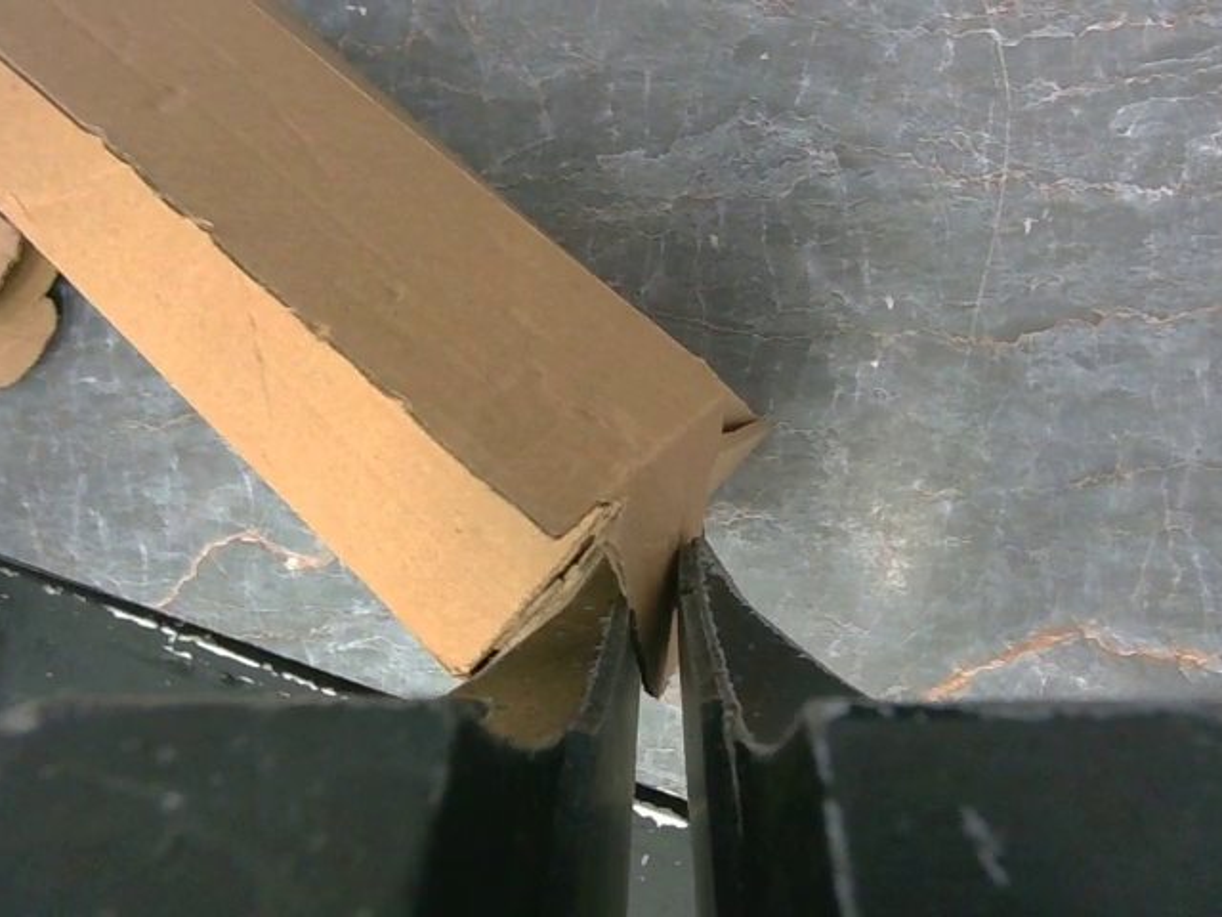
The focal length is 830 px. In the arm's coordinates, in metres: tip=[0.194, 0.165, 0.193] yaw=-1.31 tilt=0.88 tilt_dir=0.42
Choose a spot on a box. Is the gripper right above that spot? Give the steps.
Box: pixel (495, 438)
Spot straight below the gripper: (751, 493)
Offset right in the picture ≈ -0.028 m
Offset up in the picture ≈ 0.021 m
Picture right, in the arm's axes = (cos(yaw), sin(yaw)) = (cos(-1.31), sin(-1.31)) = (0.258, -0.966)
Picture up, in the arm's axes = (-sin(yaw), cos(yaw)) = (0.966, 0.258)
Move = offset right * picture right + offset up * picture up = -0.028 * (0.258, -0.966) + 0.021 * (0.966, 0.258) = (0.013, 0.032) m
Goal = tip + move = (0.194, 0.165) + (0.013, 0.032) = (0.207, 0.197) m
Distance to move = sqrt(0.013^2 + 0.032^2) = 0.035 m
Lined up (within 0.02 m)? 0.035 >= 0.02, so no
